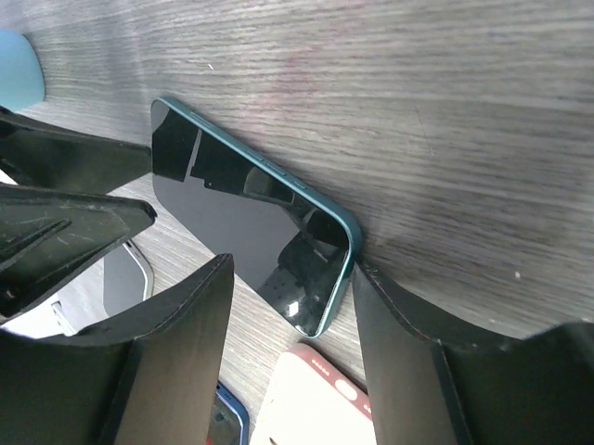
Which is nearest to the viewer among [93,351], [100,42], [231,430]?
[93,351]

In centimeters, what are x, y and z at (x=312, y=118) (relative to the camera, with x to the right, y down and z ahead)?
(0.5, -4.0, 14.1)

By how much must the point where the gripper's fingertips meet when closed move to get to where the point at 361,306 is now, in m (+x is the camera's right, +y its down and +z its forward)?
(0.025, 0.012, -0.022)

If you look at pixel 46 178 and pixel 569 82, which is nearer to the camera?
pixel 569 82

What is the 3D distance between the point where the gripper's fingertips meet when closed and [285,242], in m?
0.02

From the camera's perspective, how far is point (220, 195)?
0.617 feet

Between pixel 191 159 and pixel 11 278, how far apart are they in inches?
3.98

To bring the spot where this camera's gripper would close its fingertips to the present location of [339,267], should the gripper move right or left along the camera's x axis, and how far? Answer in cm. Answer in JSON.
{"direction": "right", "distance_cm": 1.9}

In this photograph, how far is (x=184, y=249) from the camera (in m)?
0.25

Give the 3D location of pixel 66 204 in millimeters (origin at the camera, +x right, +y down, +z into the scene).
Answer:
(-102, -8, 159)

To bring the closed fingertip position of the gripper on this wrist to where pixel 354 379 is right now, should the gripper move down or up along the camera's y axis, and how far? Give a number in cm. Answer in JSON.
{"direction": "down", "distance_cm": 6.0}

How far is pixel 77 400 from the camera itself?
5.1 centimetres

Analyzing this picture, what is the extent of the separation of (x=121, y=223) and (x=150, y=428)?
12.1cm

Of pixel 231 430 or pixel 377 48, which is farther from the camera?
pixel 231 430

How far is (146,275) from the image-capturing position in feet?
0.98

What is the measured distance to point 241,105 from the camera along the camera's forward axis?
16.5cm

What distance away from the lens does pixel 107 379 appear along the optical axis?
0.175 feet

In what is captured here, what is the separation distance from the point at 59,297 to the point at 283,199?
633 mm

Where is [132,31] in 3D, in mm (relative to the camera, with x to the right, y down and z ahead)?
(-94, -108, 203)

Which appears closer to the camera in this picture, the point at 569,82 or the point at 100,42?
the point at 569,82

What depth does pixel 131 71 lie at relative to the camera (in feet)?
0.71

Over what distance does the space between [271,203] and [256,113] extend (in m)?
0.04

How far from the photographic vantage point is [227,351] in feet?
0.86

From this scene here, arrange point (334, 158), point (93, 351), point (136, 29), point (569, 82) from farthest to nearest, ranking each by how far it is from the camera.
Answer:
point (136, 29), point (334, 158), point (569, 82), point (93, 351)

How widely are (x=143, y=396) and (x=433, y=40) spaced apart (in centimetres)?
11.4

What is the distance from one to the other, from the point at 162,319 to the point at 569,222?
0.11 meters

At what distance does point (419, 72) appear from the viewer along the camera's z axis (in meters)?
0.11
